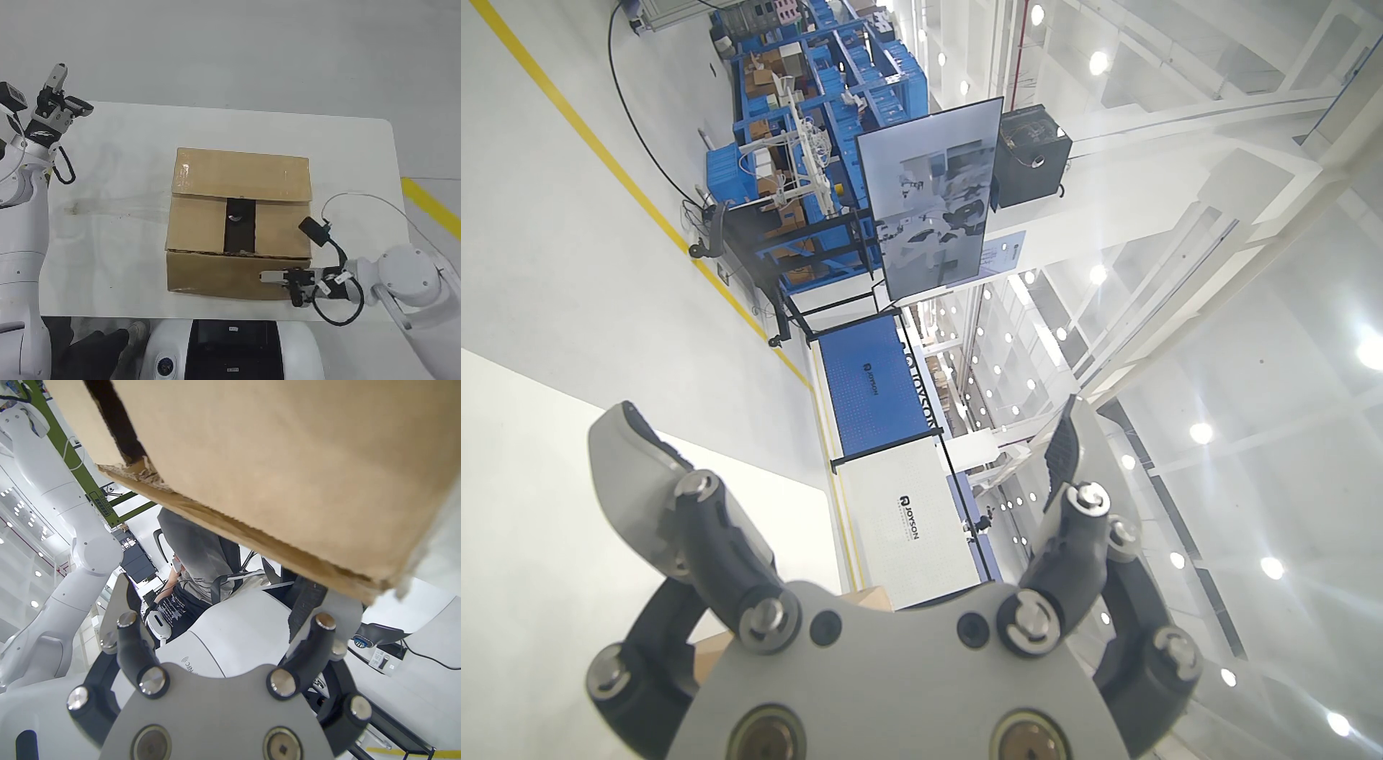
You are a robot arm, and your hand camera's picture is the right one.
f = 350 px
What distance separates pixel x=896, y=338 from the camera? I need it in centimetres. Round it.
397 cm

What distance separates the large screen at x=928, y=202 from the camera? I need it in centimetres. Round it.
234 cm

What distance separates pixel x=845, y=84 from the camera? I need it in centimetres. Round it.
395 cm

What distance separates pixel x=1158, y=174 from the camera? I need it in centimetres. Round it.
324 cm

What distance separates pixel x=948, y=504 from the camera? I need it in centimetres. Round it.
319 cm

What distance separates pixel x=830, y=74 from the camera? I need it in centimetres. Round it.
397 cm

